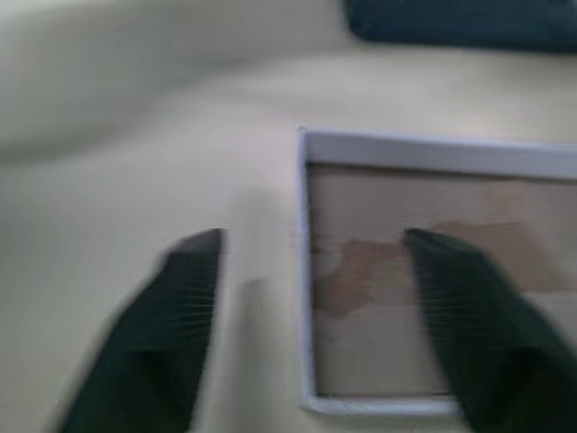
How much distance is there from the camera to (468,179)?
5.59 inches

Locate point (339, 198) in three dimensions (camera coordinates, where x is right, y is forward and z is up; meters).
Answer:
(0.020, 0.131, 0.007)

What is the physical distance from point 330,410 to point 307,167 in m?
0.082

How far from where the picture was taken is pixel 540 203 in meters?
0.139

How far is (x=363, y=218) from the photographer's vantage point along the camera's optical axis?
128 millimetres

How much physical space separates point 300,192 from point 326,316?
0.129ft

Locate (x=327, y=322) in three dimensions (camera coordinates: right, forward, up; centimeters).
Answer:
(1.3, 10.6, -3.2)

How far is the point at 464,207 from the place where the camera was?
136 millimetres

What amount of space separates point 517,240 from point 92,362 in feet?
0.459

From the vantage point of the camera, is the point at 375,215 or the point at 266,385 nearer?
the point at 266,385

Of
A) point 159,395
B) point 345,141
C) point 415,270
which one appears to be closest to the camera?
point 159,395

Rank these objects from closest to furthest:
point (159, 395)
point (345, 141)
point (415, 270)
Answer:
point (159, 395) → point (415, 270) → point (345, 141)

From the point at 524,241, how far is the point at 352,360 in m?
0.083

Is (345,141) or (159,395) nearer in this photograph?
(159,395)

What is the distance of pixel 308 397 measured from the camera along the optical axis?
88 mm

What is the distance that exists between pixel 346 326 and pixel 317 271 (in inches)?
0.75

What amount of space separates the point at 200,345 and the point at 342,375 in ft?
0.142

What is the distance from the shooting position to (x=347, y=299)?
110 mm

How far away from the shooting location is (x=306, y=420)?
0.300 feet

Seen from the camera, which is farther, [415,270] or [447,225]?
[447,225]

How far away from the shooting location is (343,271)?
11.6 centimetres

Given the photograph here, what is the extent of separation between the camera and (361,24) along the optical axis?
0.190 meters

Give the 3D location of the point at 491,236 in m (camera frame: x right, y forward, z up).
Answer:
(0.077, 0.131, -0.008)
